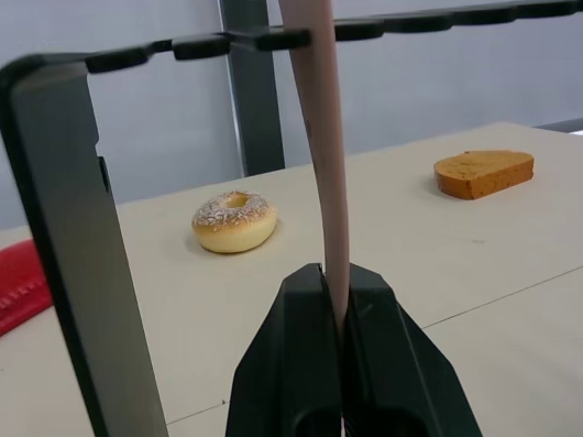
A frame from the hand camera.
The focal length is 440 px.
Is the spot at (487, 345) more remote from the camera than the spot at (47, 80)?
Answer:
yes
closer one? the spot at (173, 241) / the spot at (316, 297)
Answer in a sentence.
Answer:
It's the spot at (316, 297).
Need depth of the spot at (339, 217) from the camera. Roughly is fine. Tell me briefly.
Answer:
Somewhere near 6 centimetres.
